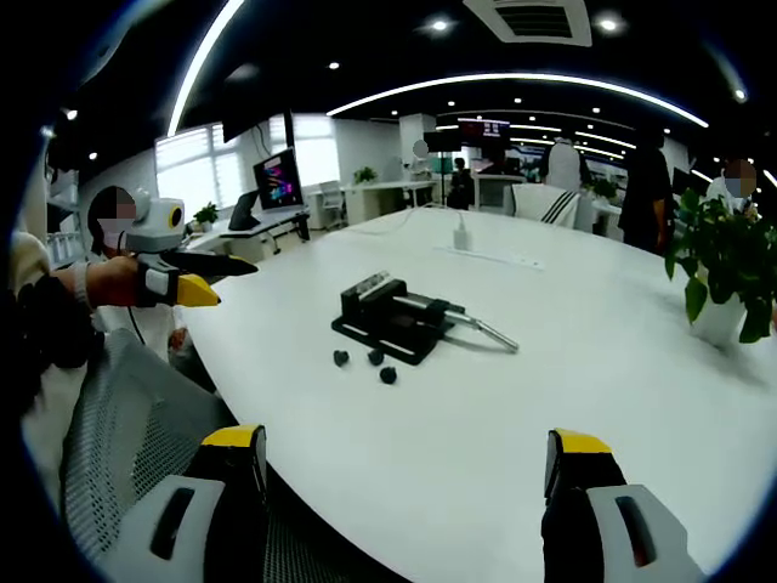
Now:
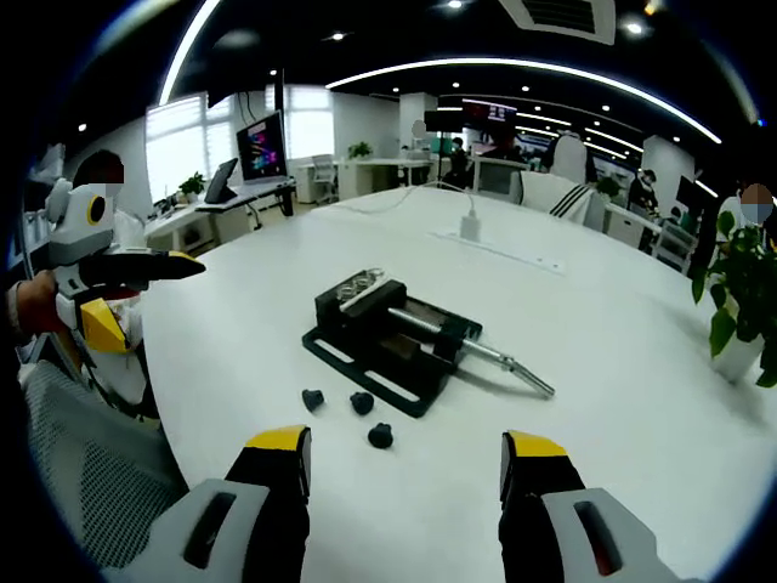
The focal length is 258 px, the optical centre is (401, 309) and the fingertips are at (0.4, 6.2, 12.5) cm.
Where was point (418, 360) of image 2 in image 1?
[414, 328]
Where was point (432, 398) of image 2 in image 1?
[425, 353]
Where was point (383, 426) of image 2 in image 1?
[389, 368]
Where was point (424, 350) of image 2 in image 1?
[419, 324]
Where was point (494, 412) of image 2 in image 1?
[472, 362]
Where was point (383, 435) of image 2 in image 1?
[389, 371]
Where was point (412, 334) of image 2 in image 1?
[410, 314]
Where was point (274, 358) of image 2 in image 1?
[308, 336]
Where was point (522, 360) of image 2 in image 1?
[492, 324]
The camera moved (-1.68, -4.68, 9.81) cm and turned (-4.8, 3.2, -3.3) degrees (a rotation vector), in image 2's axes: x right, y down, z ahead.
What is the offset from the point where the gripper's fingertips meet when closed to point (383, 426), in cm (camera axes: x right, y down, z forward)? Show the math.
Same point in image 1: (389, 368)
Lens distortion: too large to triangulate
Estimated depth ≈ 17.2 cm
Right of the camera ≈ -1.4 cm
Down from the camera ≈ 8.5 cm
From the fingertips = (right, down, depth) - fingertips = (-1.4, 8.5, 17.2) - (0.4, 6.2, 12.5) = (-1.8, 2.3, 4.7) cm
Between the fingers? no
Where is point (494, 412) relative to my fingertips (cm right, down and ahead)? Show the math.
Same point in image 1: (472, 362)
Lens distortion: too large to triangulate
Estimated depth ≈ 19.5 cm
Right of the camera ≈ 7.8 cm
Down from the camera ≈ 8.7 cm
From the fingertips = (right, down, depth) - fingertips = (7.8, 8.7, 19.5) - (0.4, 6.2, 12.5) = (7.4, 2.5, 7.0) cm
Between the fingers? no
